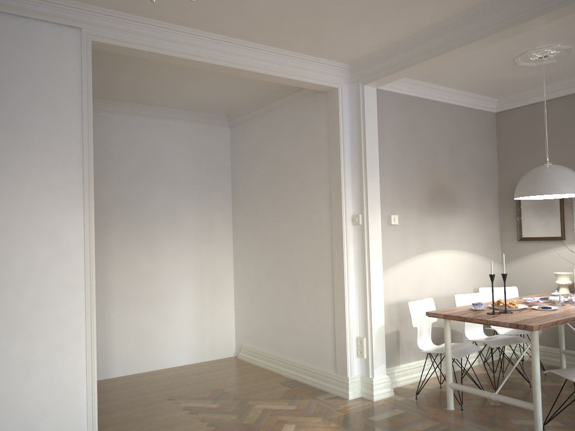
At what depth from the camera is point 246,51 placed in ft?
12.0

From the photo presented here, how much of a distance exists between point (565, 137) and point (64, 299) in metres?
4.68

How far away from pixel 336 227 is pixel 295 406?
150cm

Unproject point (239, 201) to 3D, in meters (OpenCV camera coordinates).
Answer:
(-0.55, -0.25, 5.69)

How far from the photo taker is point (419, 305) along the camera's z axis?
4269 mm

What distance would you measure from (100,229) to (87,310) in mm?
2149

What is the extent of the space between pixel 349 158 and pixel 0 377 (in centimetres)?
296

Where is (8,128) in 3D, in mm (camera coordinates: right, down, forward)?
(-1582, -536, 2819)

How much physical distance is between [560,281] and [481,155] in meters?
1.51

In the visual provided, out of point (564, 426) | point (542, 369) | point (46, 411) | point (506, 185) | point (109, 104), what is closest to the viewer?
point (46, 411)

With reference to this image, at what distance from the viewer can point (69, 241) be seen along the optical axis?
9.77 feet

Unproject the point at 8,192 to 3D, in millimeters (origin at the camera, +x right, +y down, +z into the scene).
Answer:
(-1575, -173, 2807)

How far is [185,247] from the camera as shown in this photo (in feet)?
18.0

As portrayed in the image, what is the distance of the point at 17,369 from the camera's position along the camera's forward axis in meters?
2.79

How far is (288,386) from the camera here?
178 inches

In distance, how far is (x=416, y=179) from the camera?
473cm

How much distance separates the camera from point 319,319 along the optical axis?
448 cm

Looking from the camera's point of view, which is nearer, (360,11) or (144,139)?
(360,11)

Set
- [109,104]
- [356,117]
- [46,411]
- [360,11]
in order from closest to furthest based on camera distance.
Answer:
1. [46,411]
2. [360,11]
3. [356,117]
4. [109,104]

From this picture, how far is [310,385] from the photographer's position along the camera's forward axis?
452 cm

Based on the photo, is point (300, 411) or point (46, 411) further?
point (300, 411)

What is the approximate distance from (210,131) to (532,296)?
148 inches

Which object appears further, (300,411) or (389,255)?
(389,255)
